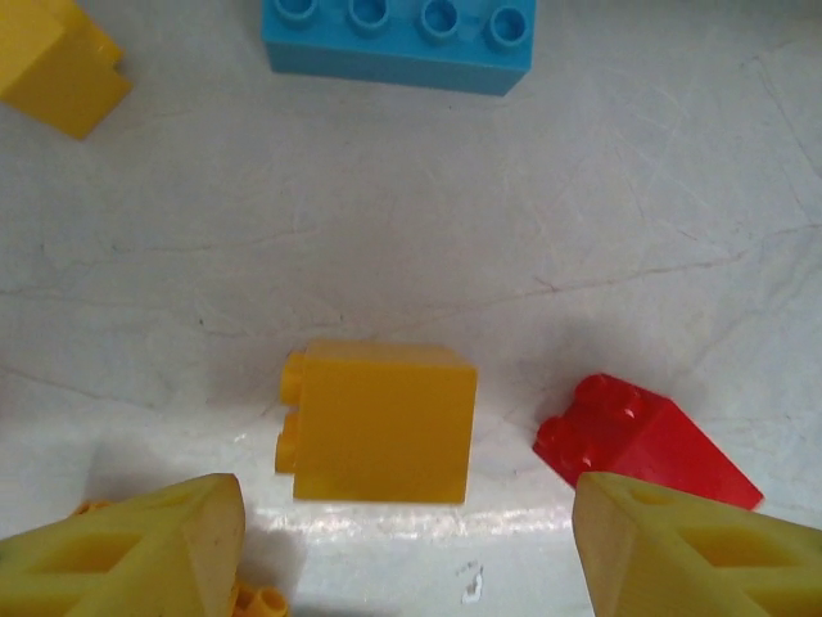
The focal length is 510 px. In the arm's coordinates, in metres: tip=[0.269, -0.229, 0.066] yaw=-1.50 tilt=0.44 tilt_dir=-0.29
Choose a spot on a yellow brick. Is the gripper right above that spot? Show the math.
Yellow brick: pixel (378, 431)
Where the gripper would land: (393, 467)
Gap right in the image ≈ -0.003 m
Gap up in the image ≈ 0.008 m
Image right, in the arm's axes = (cos(yaw), sin(yaw)) = (cos(-1.50), sin(-1.50)) = (0.071, -0.997)
Image up, in the arm's axes = (-sin(yaw), cos(yaw)) = (0.997, 0.071)
Move = gap right × image right + gap up × image up = -0.003 × (0.071, -0.997) + 0.008 × (0.997, 0.071) = (0.008, 0.004) m
Goal = tip + move = (0.269, -0.229) + (0.008, 0.004) = (0.277, -0.225) m
Distance to move = √(0.008² + 0.004²) = 0.009 m
Lined up (within 0.02 m)? 0.009 < 0.02, so yes
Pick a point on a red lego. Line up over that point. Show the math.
Red lego: pixel (623, 429)
Where the gripper would land: (393, 467)
Gap right in the image ≈ 0.056 m
Gap up in the image ≈ 0.005 m
Image right, in the arm's axes = (cos(yaw), sin(yaw)) = (cos(-1.50), sin(-1.50)) = (0.071, -0.997)
Image up, in the arm's axes = (-sin(yaw), cos(yaw)) = (0.997, 0.071)
Move = gap right × image right + gap up × image up = 0.056 × (0.071, -0.997) + 0.005 × (0.997, 0.071) = (0.009, -0.055) m
Goal = tip + move = (0.269, -0.229) + (0.009, -0.055) = (0.278, -0.284) m
Distance to move = √(0.009² + (-0.055)²) = 0.056 m
Lined up already (within 0.02 m)? 0.056 ≥ 0.02, so no
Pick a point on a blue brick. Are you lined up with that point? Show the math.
Blue brick: pixel (469, 45)
Where the gripper would land: (393, 467)
Gap right in the image ≈ 0.020 m
Gap up in the image ≈ 0.096 m
Image right, in the arm's axes = (cos(yaw), sin(yaw)) = (cos(-1.50), sin(-1.50)) = (0.071, -0.997)
Image up, in the arm's axes = (-sin(yaw), cos(yaw)) = (0.997, 0.071)
Move = gap right × image right + gap up × image up = 0.020 × (0.071, -0.997) + 0.096 × (0.997, 0.071) = (0.097, -0.013) m
Goal = tip + move = (0.269, -0.229) + (0.097, -0.013) = (0.366, -0.242) m
Distance to move = √(0.097² + (-0.013)²) = 0.098 m
Lined up (within 0.02 m)? 0.098 ≥ 0.02, so no
